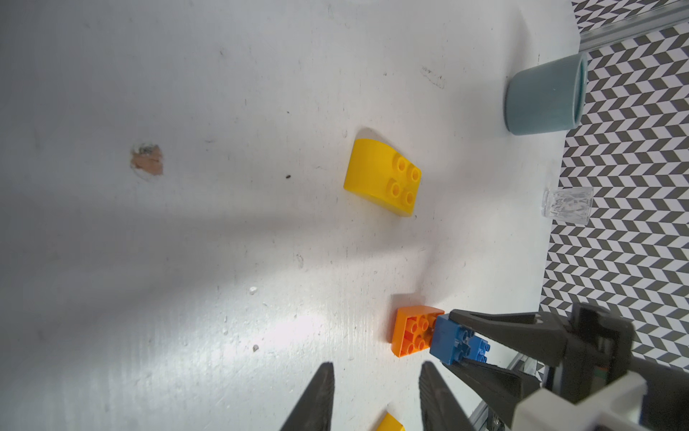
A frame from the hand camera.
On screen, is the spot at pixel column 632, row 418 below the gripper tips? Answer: yes
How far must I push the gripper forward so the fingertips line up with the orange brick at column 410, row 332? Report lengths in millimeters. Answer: 81 millimetres
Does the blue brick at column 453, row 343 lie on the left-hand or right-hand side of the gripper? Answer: right
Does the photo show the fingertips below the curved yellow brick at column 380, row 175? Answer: yes
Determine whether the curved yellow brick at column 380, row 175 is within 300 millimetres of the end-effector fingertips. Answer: yes
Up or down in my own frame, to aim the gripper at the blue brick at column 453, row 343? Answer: down
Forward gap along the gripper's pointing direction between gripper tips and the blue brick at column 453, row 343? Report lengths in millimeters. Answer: 74 millimetres
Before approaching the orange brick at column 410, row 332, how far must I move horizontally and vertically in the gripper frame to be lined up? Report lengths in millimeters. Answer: 40 millimetres to the right and 74 millimetres down
